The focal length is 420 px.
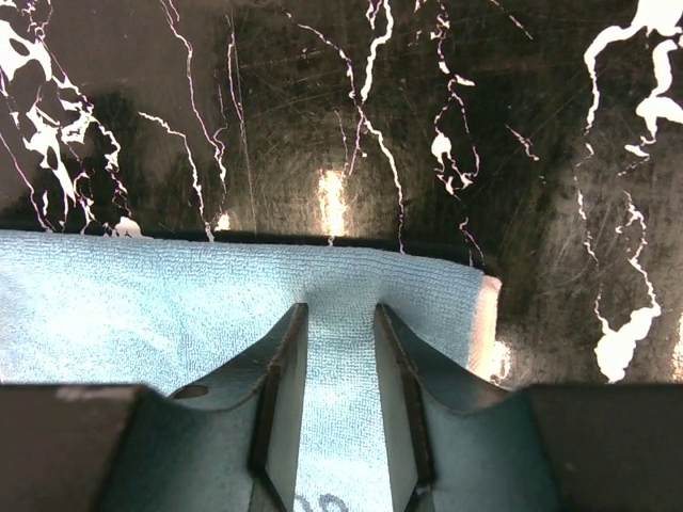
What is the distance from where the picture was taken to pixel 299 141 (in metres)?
0.141

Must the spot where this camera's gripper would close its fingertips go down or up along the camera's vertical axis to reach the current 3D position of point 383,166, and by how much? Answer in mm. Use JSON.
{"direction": "up", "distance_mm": 50}

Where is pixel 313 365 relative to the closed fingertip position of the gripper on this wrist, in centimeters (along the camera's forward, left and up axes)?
(1.6, 1.1, -2.2)

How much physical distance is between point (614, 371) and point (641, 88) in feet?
0.283

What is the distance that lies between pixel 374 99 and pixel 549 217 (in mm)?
64

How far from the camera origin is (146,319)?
182 mm

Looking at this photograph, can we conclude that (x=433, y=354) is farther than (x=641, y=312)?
No

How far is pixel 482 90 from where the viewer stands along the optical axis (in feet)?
0.392

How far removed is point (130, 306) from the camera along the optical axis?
18.1 centimetres

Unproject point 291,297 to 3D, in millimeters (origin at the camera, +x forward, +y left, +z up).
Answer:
(158, 20, -14)

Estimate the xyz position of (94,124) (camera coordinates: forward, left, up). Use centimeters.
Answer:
(16.5, 10.0, 5.4)

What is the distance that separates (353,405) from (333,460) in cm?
3.0

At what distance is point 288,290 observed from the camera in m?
0.158

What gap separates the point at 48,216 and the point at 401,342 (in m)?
0.177

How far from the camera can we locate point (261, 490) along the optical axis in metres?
0.071

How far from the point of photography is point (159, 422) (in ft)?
0.128

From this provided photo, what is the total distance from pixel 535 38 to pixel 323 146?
0.224 ft

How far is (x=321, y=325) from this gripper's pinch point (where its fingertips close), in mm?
14

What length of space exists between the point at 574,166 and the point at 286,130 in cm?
9.0

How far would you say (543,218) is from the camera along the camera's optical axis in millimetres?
126

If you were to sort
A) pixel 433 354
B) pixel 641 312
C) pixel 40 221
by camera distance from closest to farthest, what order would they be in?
pixel 433 354 → pixel 641 312 → pixel 40 221

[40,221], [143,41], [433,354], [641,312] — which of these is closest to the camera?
[433,354]

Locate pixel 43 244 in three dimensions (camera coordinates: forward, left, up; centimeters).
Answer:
(18.4, 13.4, 0.7)

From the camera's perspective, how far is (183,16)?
0.457 feet

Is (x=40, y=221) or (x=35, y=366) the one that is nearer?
(x=40, y=221)

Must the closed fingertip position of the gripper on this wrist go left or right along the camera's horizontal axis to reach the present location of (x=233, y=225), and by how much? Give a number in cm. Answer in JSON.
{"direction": "left", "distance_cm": 4.1}

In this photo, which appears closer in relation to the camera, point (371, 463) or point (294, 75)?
point (294, 75)
